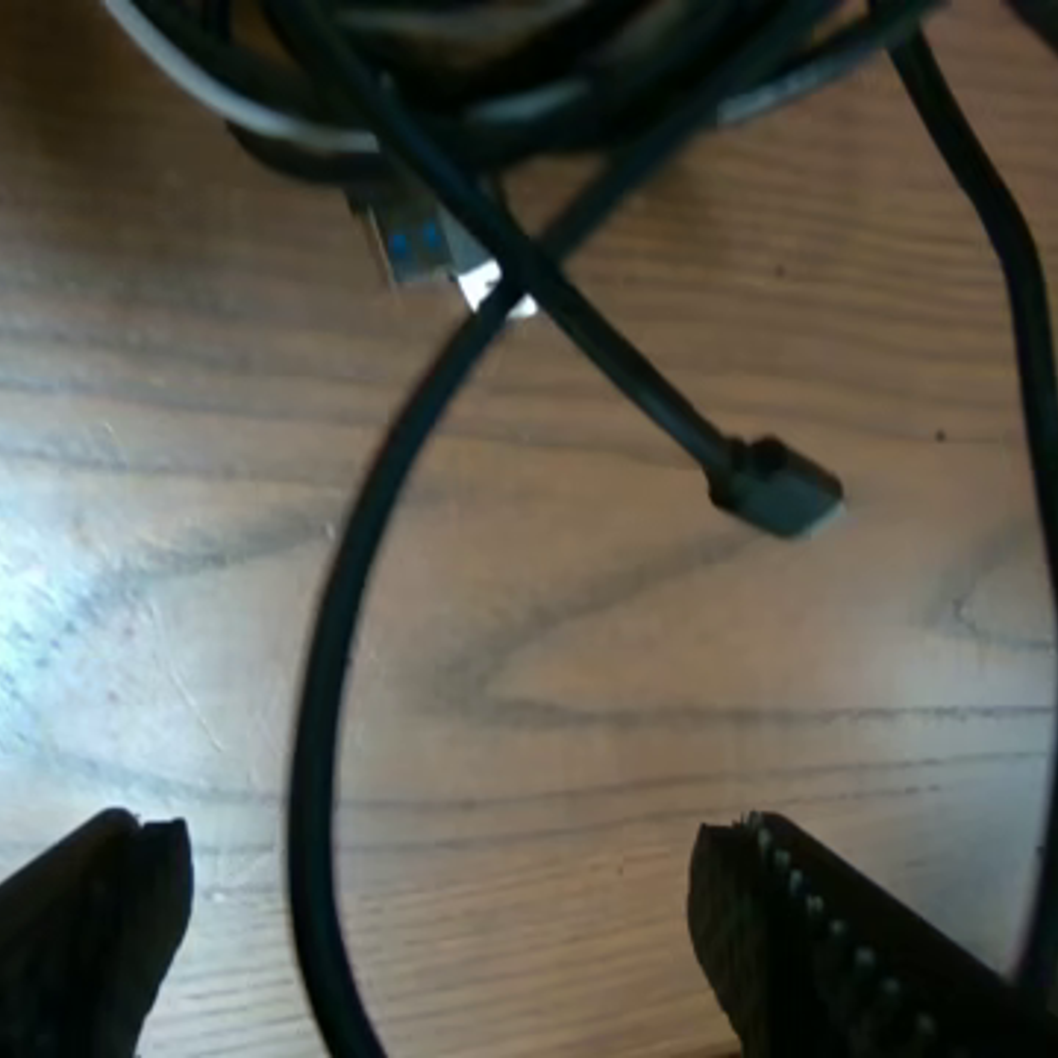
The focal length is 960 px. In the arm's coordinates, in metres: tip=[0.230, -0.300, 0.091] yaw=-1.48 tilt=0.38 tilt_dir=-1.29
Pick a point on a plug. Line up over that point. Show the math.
Plug: at (777, 489)
Where the gripper would land: (244, 521)
Error right in the picture ≈ 0.120 m
Error up in the picture ≈ -0.006 m, after correcting for the viewing angle (in raw pixels, the point is above the landing spot)
Picture right, in the arm's axes = (cos(yaw), sin(yaw)) = (cos(-1.48), sin(-1.48)) = (0.091, -0.996)
Picture up, in the arm's axes = (-sin(yaw), cos(yaw)) = (0.996, 0.091)
Move = error right × picture right + error up × picture up = 0.120 × (0.091, -0.996) + (-0.006) × (0.996, 0.091) = (0.005, -0.120) m
Target = tip + move = (0.230, -0.300) + (0.005, -0.120) = (0.235, -0.420) m
Length of the move = √(0.005² + (-0.120)²) = 0.120 m
Lined up already (within 0.02 m)? 0.120 ≥ 0.02, so no
